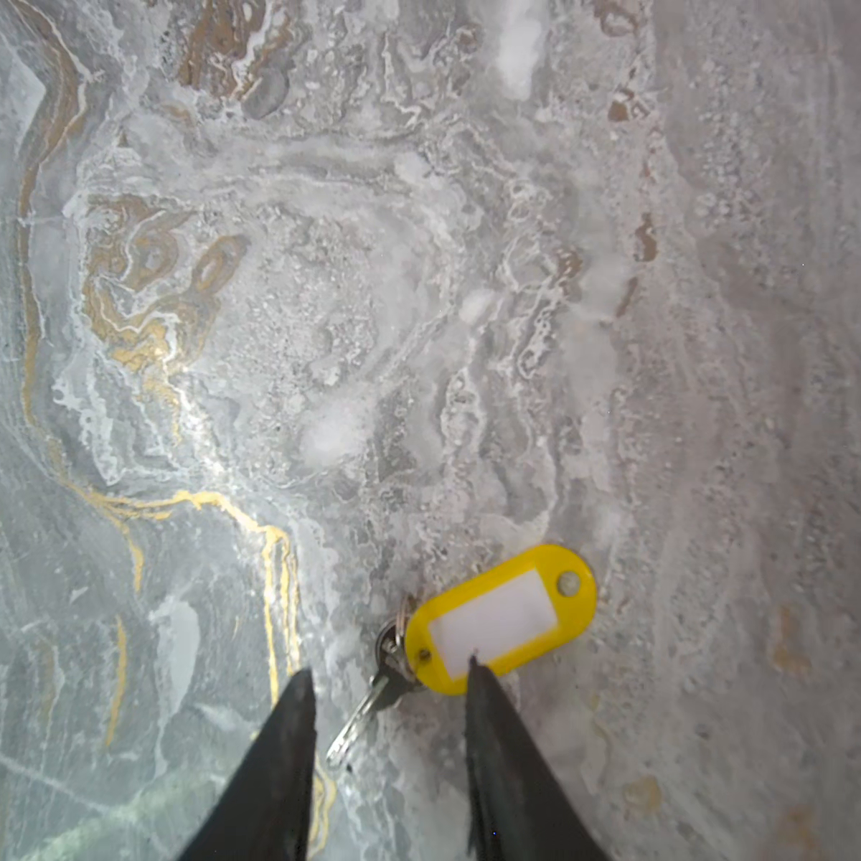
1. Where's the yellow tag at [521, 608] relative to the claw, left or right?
Right.
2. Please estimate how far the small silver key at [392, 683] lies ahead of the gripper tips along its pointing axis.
2.0 centimeters.
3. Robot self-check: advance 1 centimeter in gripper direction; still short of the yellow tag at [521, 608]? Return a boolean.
True
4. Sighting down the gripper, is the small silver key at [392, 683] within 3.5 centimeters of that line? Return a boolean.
True
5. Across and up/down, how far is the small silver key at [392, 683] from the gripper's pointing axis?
Right 0.2 centimeters; down 2.4 centimeters.
